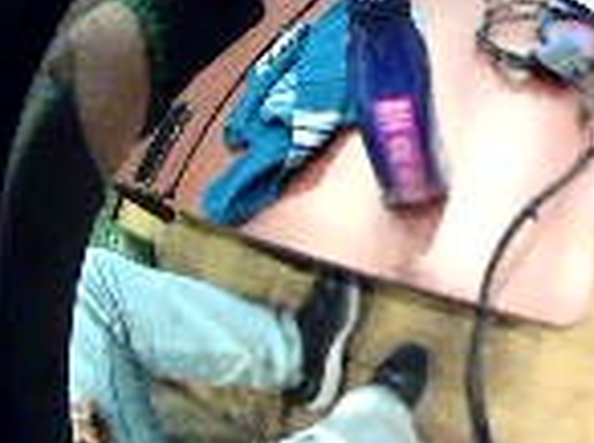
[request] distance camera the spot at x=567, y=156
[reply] approx. 11 inches
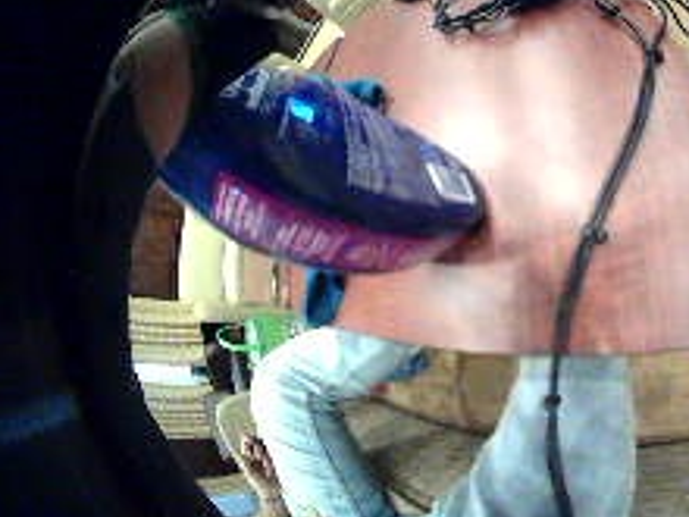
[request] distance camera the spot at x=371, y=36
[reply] approx. 17 inches
